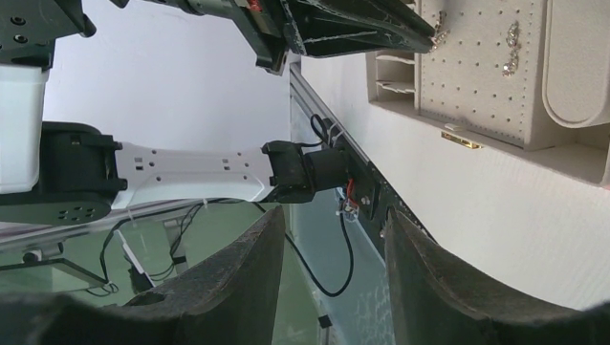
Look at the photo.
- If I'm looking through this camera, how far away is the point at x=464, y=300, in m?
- 0.070 meters
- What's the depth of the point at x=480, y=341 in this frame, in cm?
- 5.0 centimeters
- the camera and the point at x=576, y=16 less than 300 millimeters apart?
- Yes
